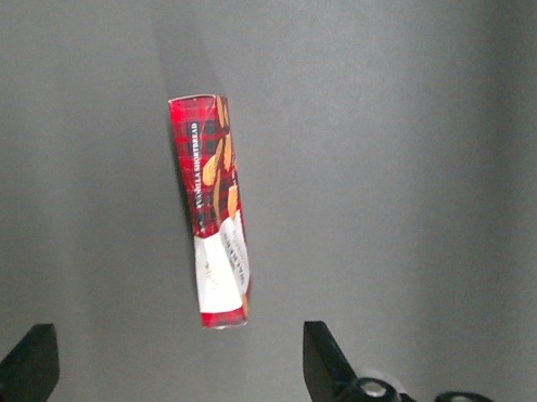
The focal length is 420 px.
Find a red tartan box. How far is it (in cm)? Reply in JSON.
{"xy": [201, 126], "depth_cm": 36.0}
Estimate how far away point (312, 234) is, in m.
0.468
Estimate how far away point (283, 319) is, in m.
0.488
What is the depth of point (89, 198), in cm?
49.1
